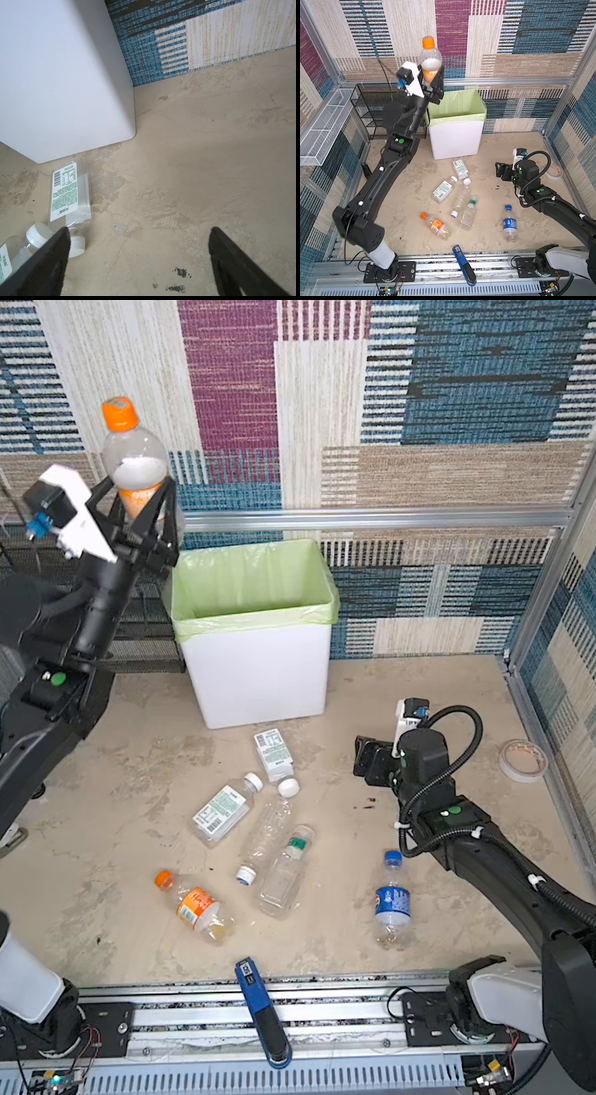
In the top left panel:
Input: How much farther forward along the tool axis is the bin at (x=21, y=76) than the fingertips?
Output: It's 18.7 cm.
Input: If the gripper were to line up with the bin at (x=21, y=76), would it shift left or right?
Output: For the bin at (x=21, y=76), it's left.
